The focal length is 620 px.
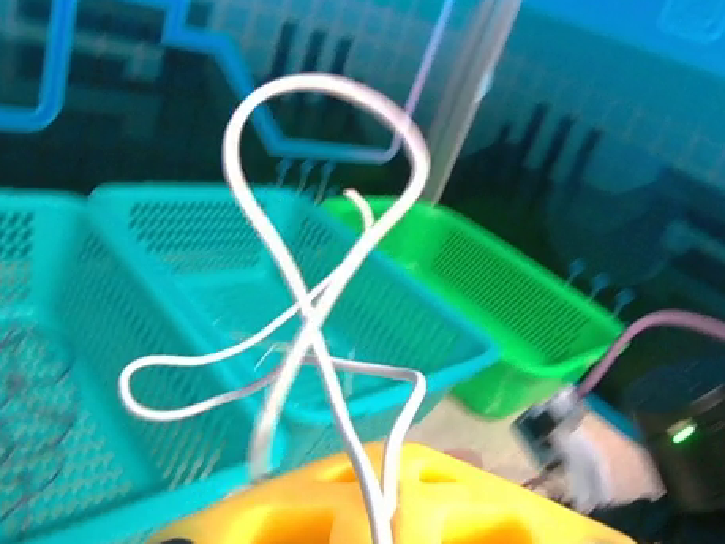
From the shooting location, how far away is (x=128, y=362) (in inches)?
18.80

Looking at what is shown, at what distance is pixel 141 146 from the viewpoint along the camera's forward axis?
64.6 centimetres

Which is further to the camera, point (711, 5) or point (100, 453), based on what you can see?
point (711, 5)

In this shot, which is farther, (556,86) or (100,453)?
(556,86)

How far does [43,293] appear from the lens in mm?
558

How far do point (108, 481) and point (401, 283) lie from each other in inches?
13.05

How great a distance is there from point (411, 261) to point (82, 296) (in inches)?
20.25

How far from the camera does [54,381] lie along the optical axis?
1.623 feet

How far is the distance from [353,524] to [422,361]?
1.838 ft

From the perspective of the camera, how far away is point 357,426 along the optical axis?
19.09 inches

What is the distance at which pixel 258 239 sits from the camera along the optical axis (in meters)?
0.743

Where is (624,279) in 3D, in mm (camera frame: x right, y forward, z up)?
(331, 764, -9)

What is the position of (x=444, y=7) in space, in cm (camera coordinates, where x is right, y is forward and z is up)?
(11.0, 80.7, 35.5)

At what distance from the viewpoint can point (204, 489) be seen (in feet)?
1.072

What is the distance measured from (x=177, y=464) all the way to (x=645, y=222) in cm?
59.9

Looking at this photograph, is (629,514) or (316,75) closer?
(629,514)

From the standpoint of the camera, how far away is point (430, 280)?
91.6 centimetres
